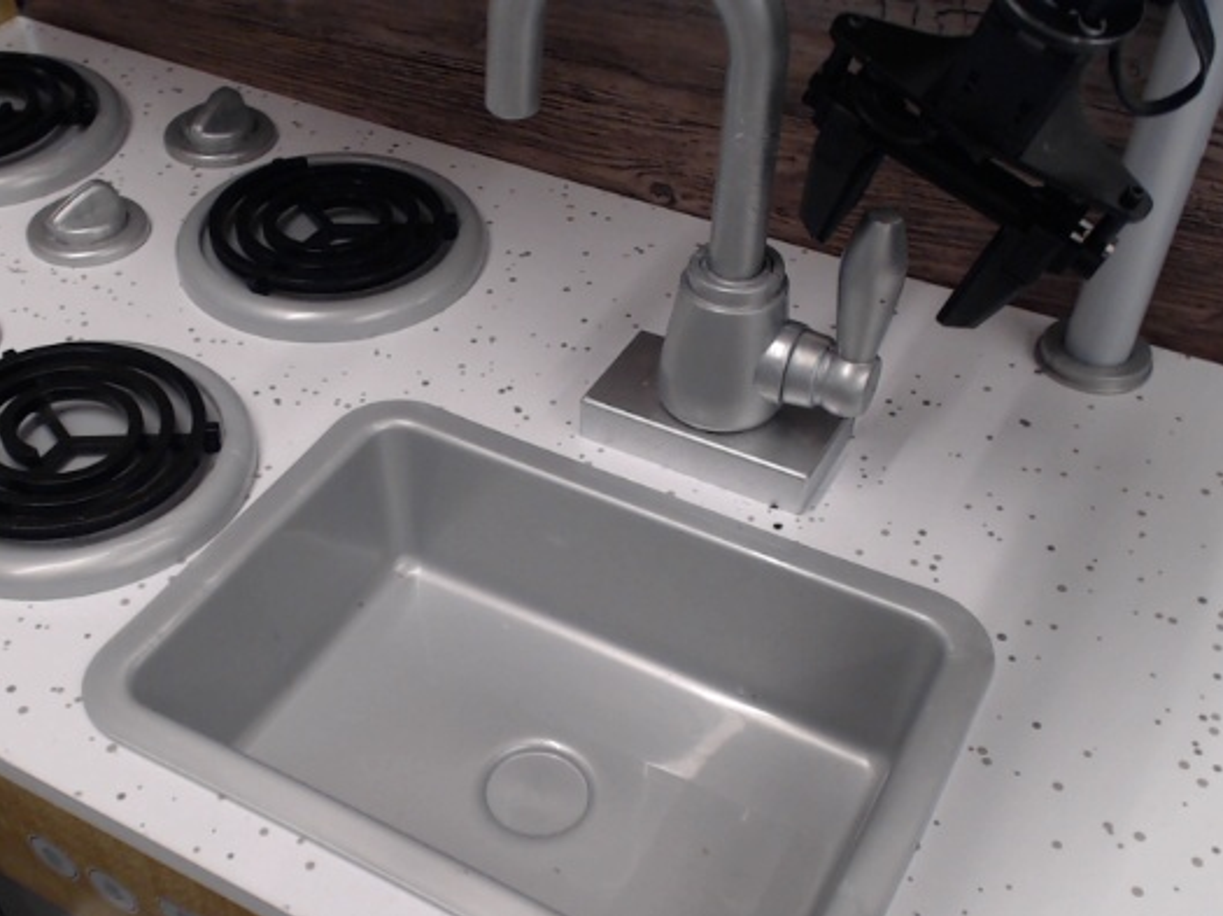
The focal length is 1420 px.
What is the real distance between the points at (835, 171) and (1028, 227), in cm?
5.9
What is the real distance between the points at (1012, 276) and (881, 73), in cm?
7.1
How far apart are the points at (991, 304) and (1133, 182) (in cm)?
5.2
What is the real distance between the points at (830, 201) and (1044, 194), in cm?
6.2
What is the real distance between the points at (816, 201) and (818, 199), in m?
0.001
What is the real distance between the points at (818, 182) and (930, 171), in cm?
3.4
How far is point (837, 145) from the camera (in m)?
0.421
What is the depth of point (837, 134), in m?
0.418
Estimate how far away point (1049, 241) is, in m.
0.403
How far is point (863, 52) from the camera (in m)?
0.403
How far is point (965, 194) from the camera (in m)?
0.419
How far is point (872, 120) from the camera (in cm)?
41.7
